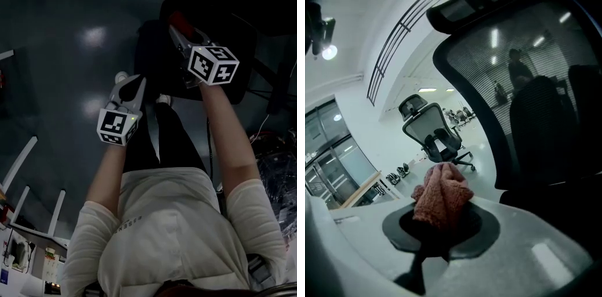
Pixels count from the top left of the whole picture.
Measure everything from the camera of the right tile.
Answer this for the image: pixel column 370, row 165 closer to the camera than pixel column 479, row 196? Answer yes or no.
no
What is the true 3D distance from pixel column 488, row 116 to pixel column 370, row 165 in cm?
382.6
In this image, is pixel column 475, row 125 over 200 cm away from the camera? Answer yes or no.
yes
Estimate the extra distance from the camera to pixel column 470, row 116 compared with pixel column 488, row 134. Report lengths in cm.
583.1
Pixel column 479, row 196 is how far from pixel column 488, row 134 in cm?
81.2
